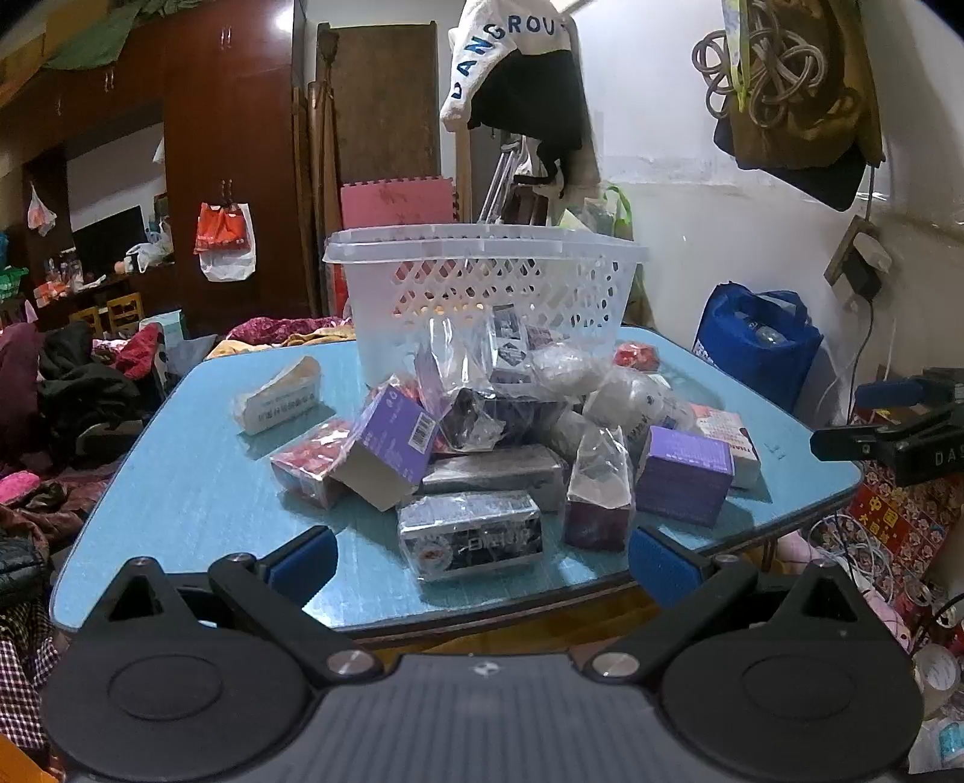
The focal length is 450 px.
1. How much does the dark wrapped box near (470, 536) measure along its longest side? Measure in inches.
2.6 inches, roughly.
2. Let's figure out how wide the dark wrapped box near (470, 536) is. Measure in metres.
Maybe 0.041 metres.
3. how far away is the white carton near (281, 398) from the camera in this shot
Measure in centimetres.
Roughly 31.5 centimetres from the viewpoint.
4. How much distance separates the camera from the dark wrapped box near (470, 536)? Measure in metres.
That's 0.201 metres.
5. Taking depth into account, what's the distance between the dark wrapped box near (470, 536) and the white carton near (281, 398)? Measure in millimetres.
It comes to 199 millimetres.
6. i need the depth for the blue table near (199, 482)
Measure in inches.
Its depth is about 10.1 inches.
